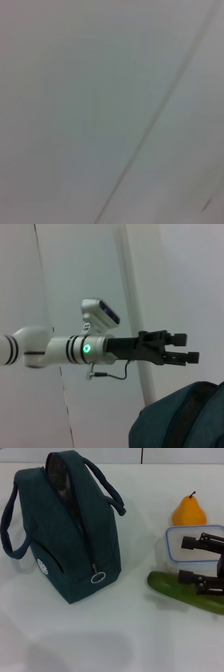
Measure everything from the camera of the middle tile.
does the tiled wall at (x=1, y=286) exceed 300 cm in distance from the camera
no

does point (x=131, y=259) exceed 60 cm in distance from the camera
yes

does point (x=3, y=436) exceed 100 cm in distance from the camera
yes

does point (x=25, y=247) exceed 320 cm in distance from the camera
no

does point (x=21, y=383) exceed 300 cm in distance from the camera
no

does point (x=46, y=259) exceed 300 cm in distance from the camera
no

